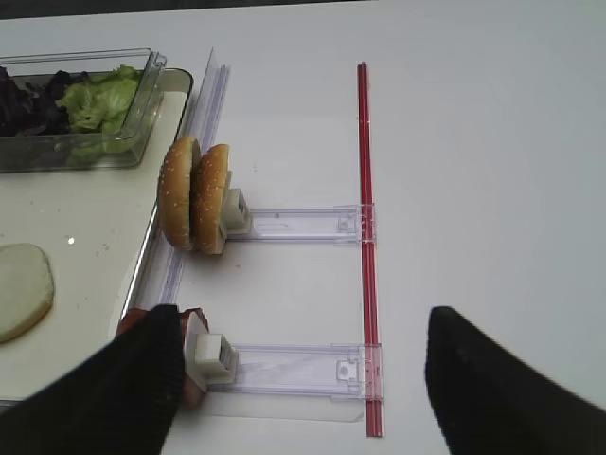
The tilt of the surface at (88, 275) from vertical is 90°.
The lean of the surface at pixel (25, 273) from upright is 76°.
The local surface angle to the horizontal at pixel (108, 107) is 7°.
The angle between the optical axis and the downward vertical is 35°.
